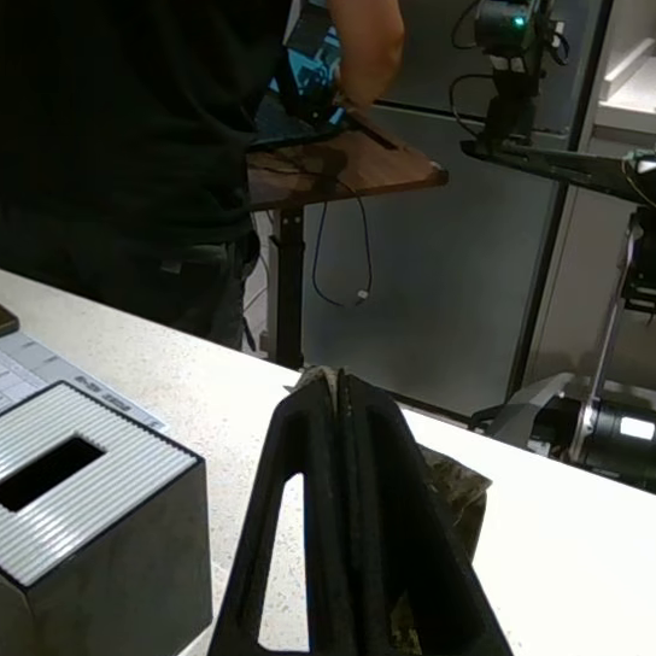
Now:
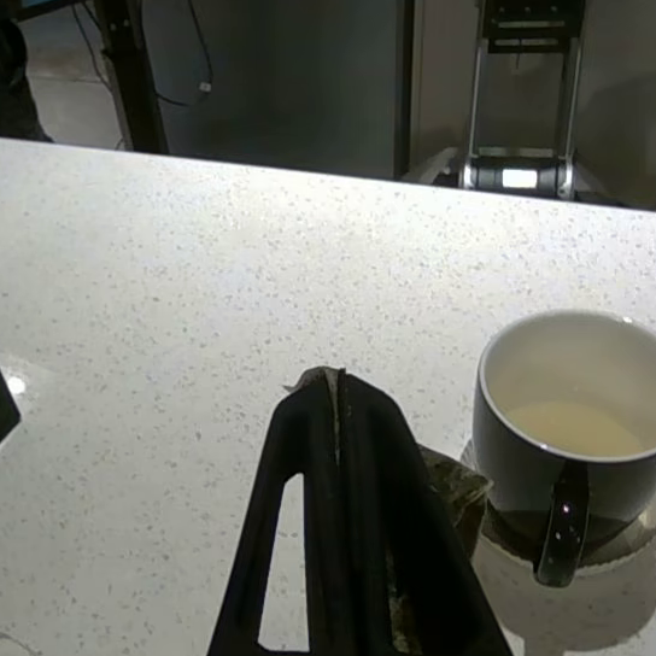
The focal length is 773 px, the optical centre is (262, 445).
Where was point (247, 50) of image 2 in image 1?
[396, 255]
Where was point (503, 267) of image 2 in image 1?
[648, 567]
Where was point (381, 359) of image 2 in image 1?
[533, 637]
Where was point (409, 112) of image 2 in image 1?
[532, 332]
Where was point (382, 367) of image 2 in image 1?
[534, 644]
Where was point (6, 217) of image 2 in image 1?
[209, 420]
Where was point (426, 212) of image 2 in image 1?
[580, 497]
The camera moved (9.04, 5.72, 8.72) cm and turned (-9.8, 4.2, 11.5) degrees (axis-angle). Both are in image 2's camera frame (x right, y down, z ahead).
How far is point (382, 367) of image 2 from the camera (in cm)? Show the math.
In image 1: (534, 644)
Lens distortion: small
Corrected for the turn = (534, 644) rotated by (9.8, -4.2, -11.5) degrees = (486, 456)
Parallax in x = 486 − 382 = 104 px
Pixels from centre = 486 − 262 = 224 px
Depth = (focal length × move right − pixels from centre × move ahead) / parallax = (773 × 9.04 − 224 × 8.72) / 104 = (6987.92 − 1953.28) / 104 = 5034.64 / 104 = 48.4 cm
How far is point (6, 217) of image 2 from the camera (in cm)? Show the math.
In image 1: (209, 420)
Lens distortion: small
Corrected for the turn = (209, 420) rotated by (9.8, -4.2, -11.5) degrees = (133, 303)
Parallax in x = 133 − 6 = 127 px
Pixels from centre = 133 − 262 = -129 px
Depth = (focal length × move right − pixels from centre × move ahead) / parallax = (773 × 9.04 − (-129) × 8.72) / 127 = (6987.92 − (-1124.88)) / 127 = 8112.8 / 127 = 63.9 cm
